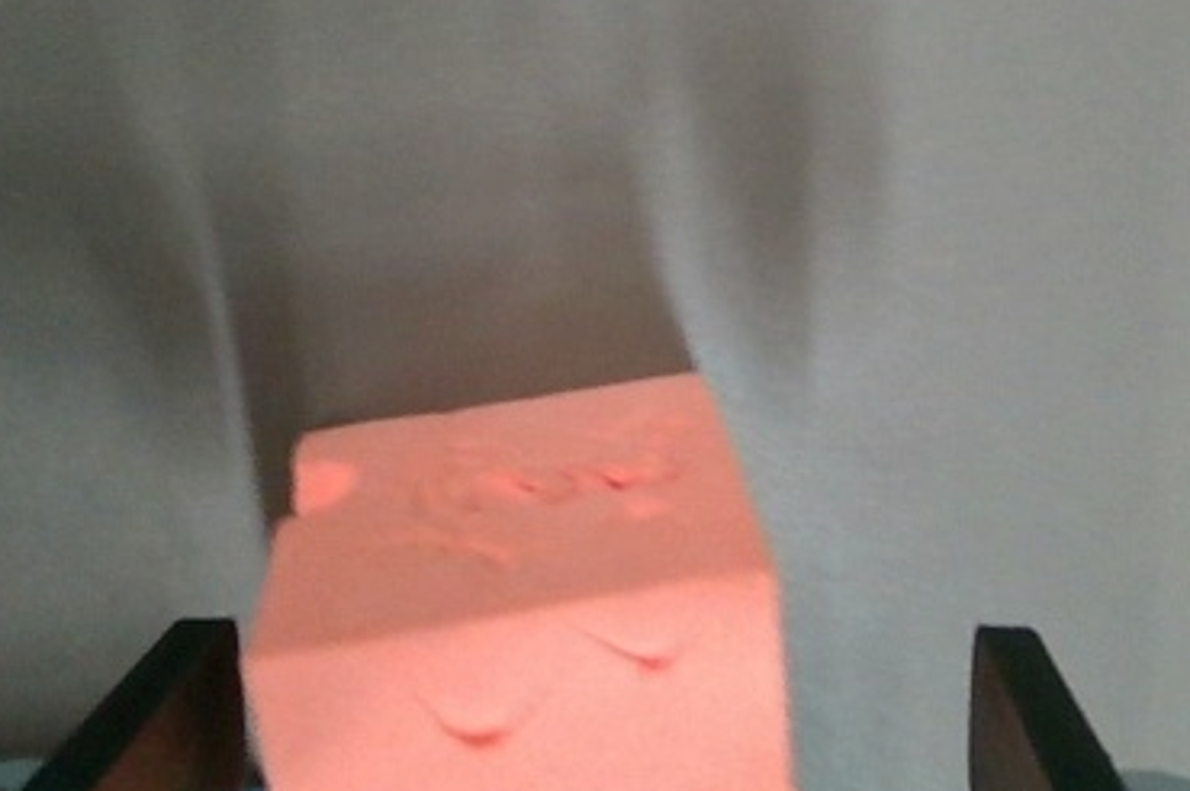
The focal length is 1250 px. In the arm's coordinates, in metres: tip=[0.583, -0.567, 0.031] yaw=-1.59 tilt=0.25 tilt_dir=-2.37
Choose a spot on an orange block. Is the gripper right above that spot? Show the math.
Orange block: at (516, 654)
Spot straight below the gripper: (607, 707)
Gap right in the picture: about -0.011 m
Gap up in the picture: about 0.025 m
Picture right, in the arm's axes = (cos(yaw), sin(yaw)) = (cos(-1.59), sin(-1.59)) = (-0.019, -1.000)
Picture up, in the arm's axes = (-sin(yaw), cos(yaw)) = (1.000, -0.019)
Move = gap right * picture right + gap up * picture up = -0.011 * (-0.019, -1.000) + 0.025 * (1.000, -0.019) = (0.025, 0.011) m
Target = tip + move = (0.583, -0.567) + (0.025, 0.011) = (0.608, -0.556) m
Distance to move = sqrt(0.025^2 + 0.011^2) = 0.027 m
Lined up (within 0.02 m)? 0.027 >= 0.02, so no
